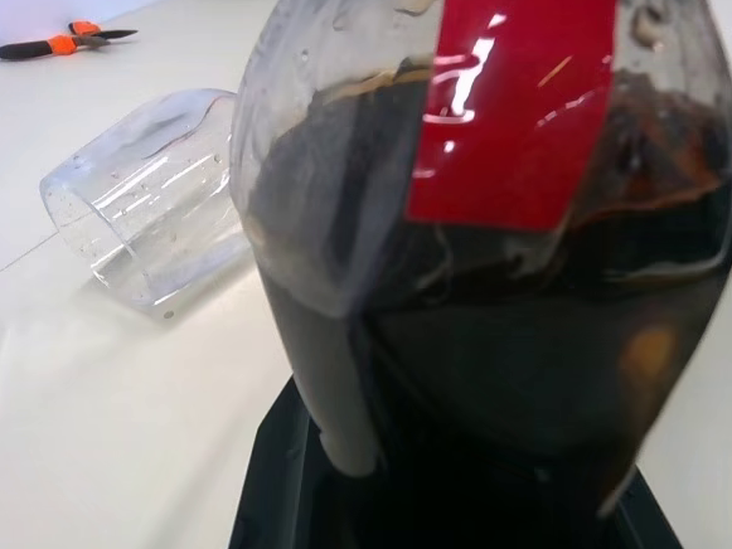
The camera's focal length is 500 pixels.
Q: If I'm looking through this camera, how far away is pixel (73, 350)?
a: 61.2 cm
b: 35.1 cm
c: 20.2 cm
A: c
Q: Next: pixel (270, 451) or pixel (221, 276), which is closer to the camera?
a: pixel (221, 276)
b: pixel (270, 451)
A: b
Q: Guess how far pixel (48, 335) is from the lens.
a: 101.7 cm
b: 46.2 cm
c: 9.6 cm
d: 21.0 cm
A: d
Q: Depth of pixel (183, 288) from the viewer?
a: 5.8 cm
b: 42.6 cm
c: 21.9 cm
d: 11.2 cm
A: c
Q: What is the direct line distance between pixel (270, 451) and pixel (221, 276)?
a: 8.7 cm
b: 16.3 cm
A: b
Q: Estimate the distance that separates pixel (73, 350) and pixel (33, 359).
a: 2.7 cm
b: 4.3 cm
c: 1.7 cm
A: c
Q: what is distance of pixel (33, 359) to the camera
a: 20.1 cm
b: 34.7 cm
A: a
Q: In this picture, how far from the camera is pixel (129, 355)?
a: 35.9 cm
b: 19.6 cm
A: b
